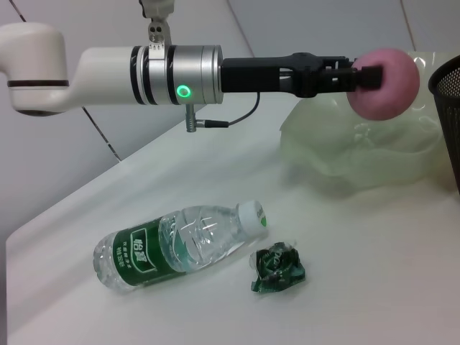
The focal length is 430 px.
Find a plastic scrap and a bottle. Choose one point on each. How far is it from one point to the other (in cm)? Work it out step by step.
Plastic scrap: at (279, 262), depth ≈ 35.9 cm
Bottle: at (180, 241), depth ≈ 41.1 cm
Offset across the image ≈ 8.9 cm
Depth offset = 41.1 − 35.9 = 5.2 cm
Straight-line distance = √(offset across the image² + depth offset²) = √(8.9² + 5.2²) = 10.3 cm
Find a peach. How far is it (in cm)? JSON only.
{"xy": [388, 86], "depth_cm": 37.2}
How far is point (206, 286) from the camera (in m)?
0.408
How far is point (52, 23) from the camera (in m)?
0.778
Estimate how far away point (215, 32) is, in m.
0.887
